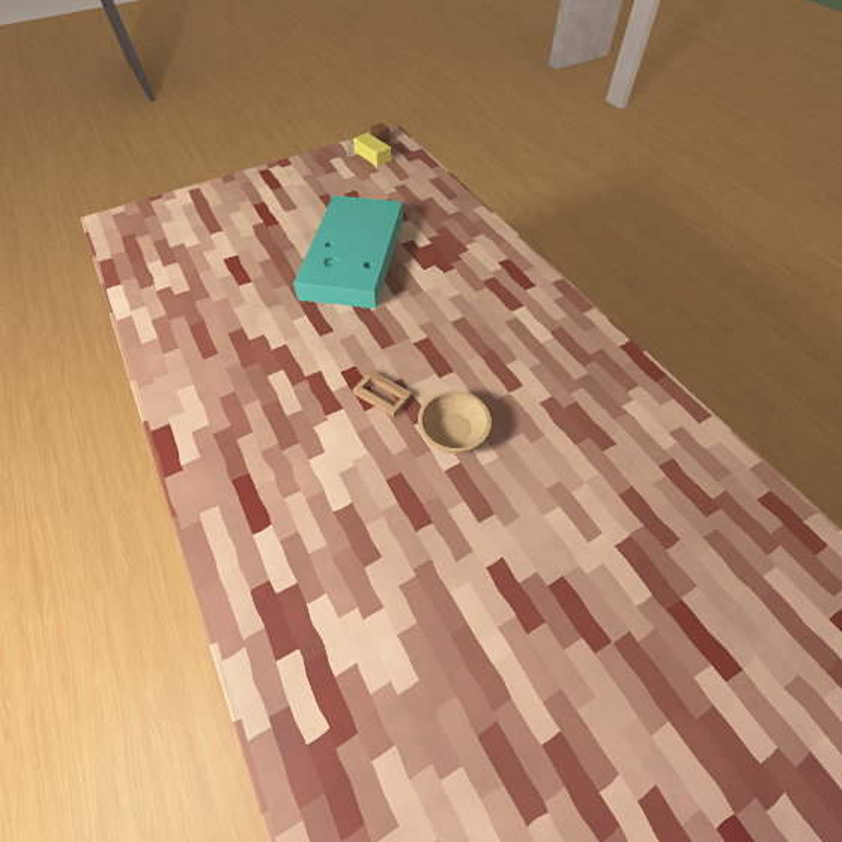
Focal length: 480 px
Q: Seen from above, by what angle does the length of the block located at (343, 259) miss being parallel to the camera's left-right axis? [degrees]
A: Roughly 81 deg
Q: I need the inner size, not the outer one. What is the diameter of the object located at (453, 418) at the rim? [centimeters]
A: Roughly 7.2 cm
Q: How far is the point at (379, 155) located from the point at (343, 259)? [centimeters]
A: Roughly 29.1 cm
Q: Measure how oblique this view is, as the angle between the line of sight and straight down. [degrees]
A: Roughly 33 deg
